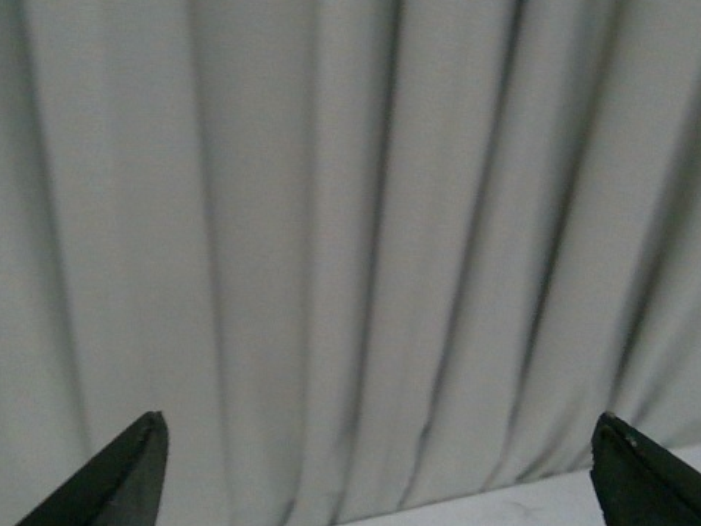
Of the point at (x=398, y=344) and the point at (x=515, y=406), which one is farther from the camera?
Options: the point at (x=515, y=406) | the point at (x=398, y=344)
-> the point at (x=515, y=406)
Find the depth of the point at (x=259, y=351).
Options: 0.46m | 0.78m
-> 0.46m
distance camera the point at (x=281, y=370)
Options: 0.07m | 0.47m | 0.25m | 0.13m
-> 0.47m
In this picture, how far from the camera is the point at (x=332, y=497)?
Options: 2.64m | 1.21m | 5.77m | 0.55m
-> 0.55m
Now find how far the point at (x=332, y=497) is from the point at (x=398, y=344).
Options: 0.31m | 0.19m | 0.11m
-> 0.19m
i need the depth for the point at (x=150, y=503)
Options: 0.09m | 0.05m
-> 0.09m
